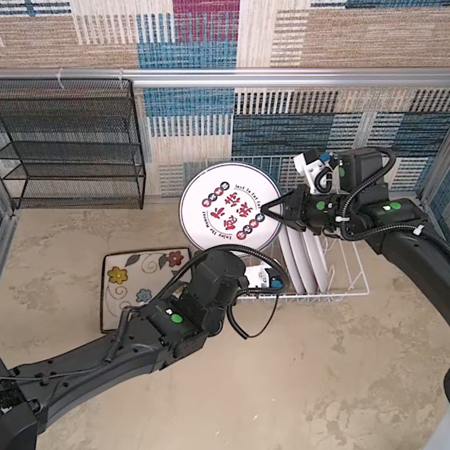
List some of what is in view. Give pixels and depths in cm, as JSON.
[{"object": "black wire shelf", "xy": [63, 144], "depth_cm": 112.1}]
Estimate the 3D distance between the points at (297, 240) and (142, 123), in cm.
48.3
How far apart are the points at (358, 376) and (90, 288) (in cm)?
63.2
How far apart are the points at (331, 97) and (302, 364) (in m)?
0.621
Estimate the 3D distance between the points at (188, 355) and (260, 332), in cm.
15.6
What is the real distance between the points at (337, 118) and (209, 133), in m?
0.321
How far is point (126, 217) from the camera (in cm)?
120.1
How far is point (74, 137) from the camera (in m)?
1.108
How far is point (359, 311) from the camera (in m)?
0.996
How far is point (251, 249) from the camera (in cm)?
60.8
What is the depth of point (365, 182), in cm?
65.1
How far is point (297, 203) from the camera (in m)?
0.734
